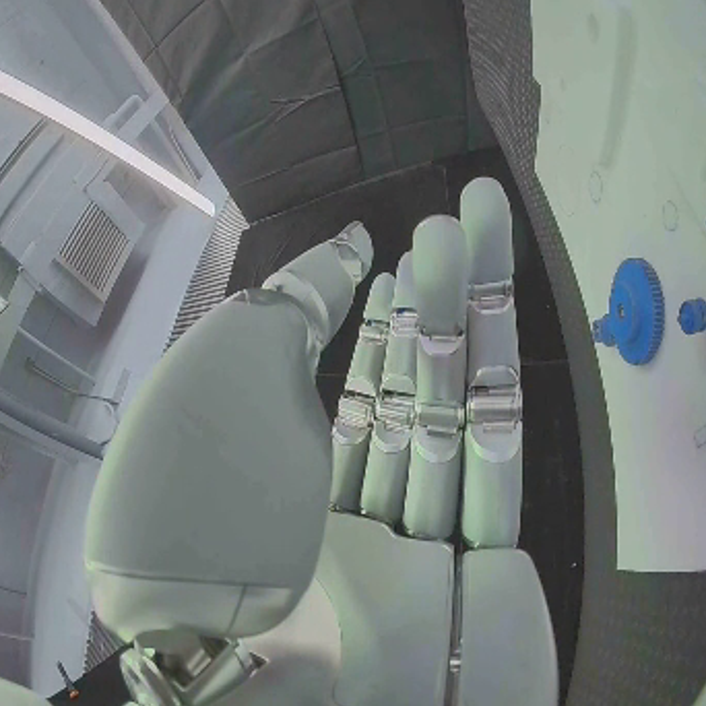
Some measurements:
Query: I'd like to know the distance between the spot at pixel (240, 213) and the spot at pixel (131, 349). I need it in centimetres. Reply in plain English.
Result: That's roughly 101.1 centimetres.
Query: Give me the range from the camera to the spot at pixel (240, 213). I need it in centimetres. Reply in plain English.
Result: Its depth is about 133.4 centimetres.
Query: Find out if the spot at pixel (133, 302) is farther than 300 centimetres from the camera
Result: no
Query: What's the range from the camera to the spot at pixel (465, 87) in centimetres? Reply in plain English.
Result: I'd say 78.7 centimetres.
